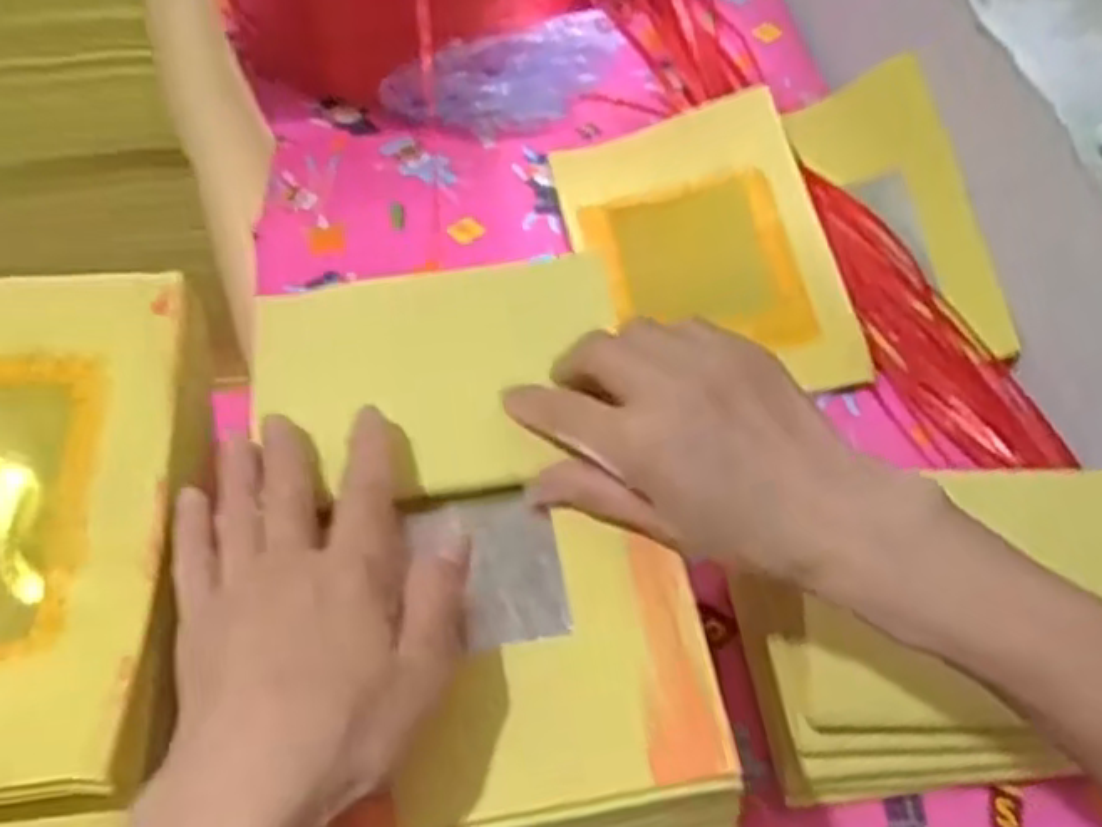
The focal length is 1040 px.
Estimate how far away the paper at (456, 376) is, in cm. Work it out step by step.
Edges: (252, 369), (616, 323)
True size ≈ 15.4 cm
Apparent size = √((616 − 252)² + (369 − 323)²) = 367 px
Depth = focal length × true size ÷ apparent size = 1040 × 15.4 ÷ 367 = 43.6 cm
